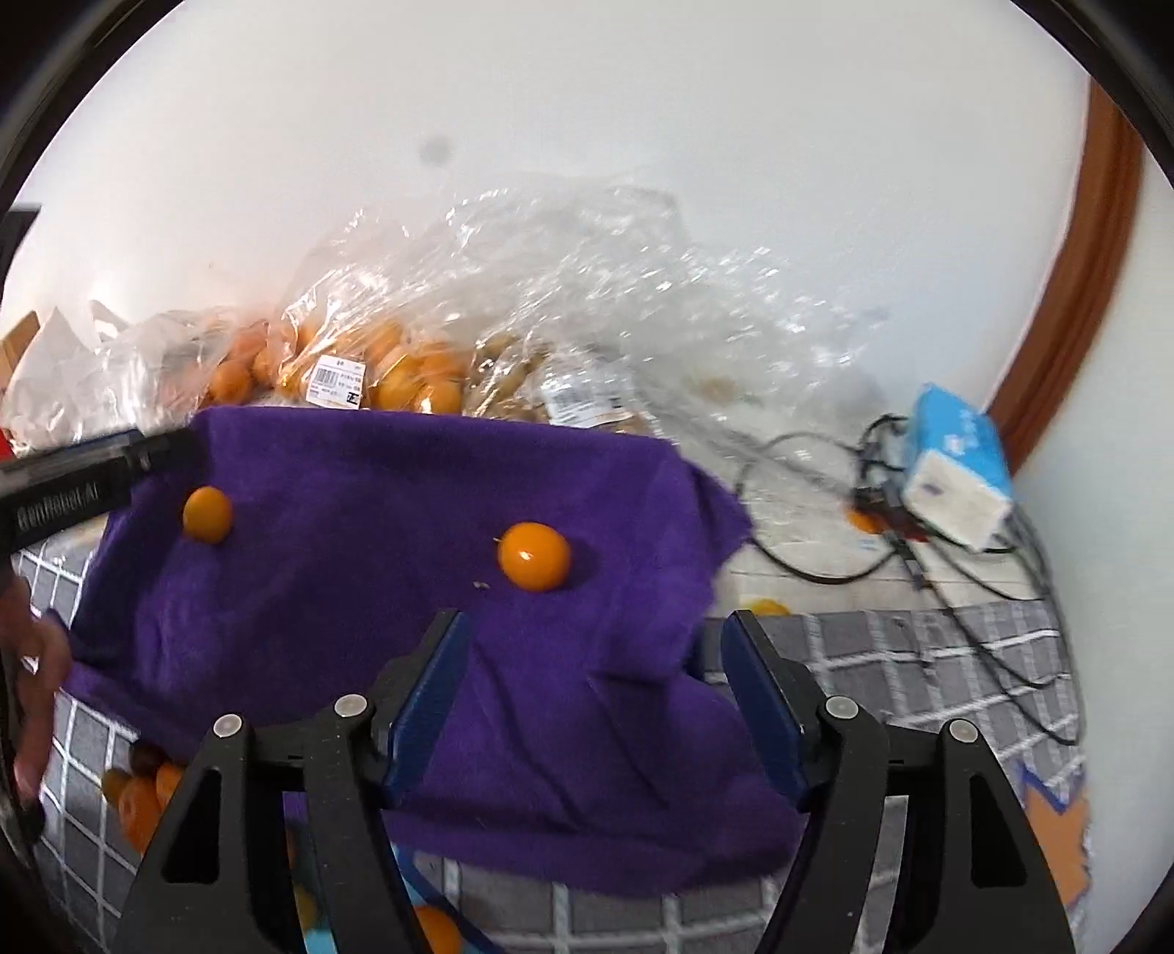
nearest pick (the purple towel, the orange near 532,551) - The purple towel
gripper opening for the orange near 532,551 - 33mm
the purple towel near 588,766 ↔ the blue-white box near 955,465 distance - 303mm
